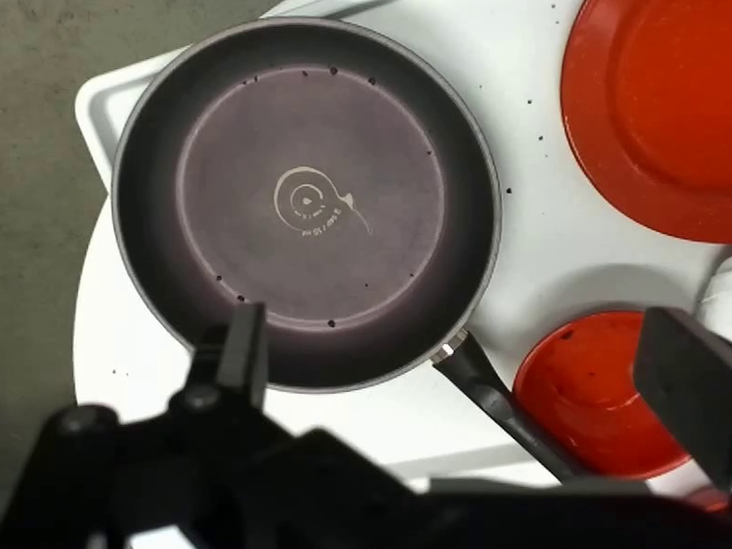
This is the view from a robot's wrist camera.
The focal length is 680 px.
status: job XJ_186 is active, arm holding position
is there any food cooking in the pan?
no, there's no food in it, just a few dark specks.
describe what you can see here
a dark frying pan sits on a white surface, with a red plate and a red bowl to its right. small dark specks are scattered over the pan and the surface. black gripper parts block some of the view along the bottom and right.
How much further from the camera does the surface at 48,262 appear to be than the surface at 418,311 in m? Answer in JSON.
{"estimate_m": 1.000}
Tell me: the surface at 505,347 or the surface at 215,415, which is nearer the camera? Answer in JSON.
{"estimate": "surface at 215,415"}
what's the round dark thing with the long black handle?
a frying pan
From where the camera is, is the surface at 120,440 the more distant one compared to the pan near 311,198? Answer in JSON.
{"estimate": false}
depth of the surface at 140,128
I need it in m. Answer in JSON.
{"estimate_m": 0.539}
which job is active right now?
XJ_186
